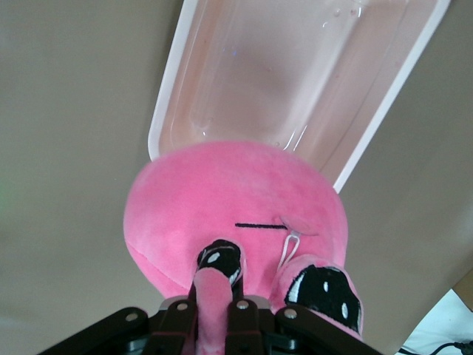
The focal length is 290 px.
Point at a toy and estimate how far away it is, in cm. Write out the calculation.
Pixel: (220, 212)
Endpoints: (132, 256), (346, 233)
Size in the image = sqrt((346 - 132)^2 + (256 - 233)^2) = 215 px
Real size: about 15.5 cm
Distance = focal length * real size / size in the image = 290 * 15.5 / 215 = 20.9 cm
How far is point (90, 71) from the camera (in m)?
0.419
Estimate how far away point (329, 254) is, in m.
0.182
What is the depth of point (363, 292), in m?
0.616
